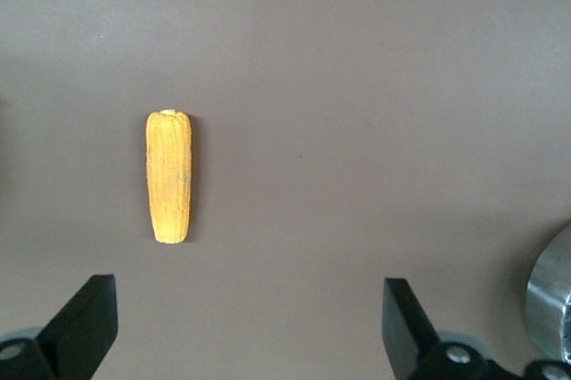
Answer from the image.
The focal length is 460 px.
Is it false that the corn sits right of the photo's centre?
yes
If you read the photo like a line of English text, does the perforated steel steamer pan at (x=566, y=275) come before or after the middle?
after
